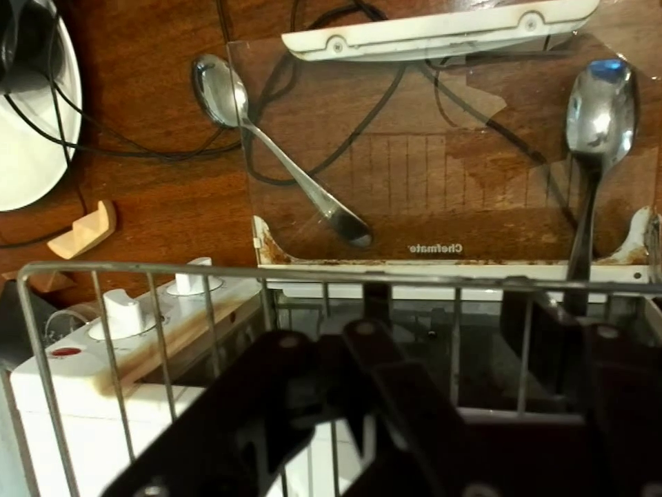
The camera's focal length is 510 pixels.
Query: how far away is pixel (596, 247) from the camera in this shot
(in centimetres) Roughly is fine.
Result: Pixel (596, 247) sits about 33 cm away.
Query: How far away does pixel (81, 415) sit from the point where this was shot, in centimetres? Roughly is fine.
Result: The depth is 25 cm.
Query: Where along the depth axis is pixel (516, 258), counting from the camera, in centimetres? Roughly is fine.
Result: The camera is 37 cm from pixel (516, 258).
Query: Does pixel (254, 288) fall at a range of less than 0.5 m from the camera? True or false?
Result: true
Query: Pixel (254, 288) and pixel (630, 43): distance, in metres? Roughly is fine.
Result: ~0.30 m
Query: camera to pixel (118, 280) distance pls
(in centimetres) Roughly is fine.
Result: Roughly 48 cm.
